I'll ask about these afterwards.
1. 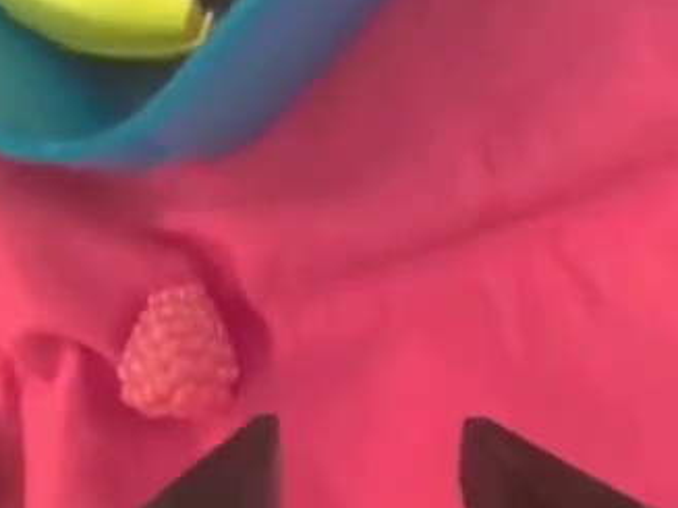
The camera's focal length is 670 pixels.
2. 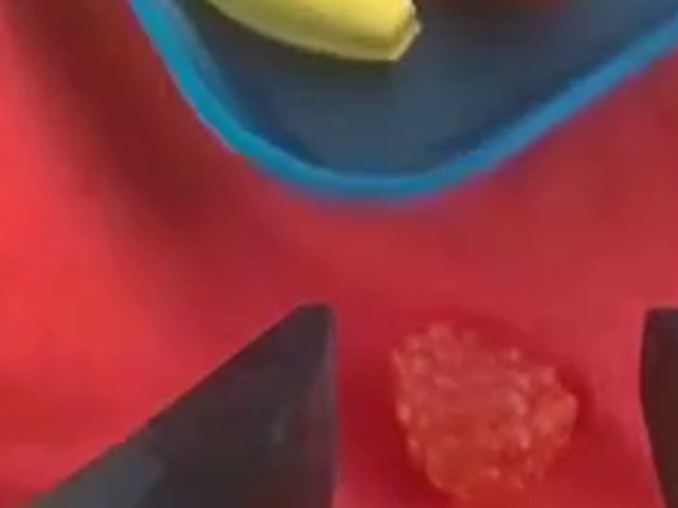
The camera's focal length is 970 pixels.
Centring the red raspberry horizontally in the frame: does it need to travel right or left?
left
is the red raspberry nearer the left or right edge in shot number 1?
left
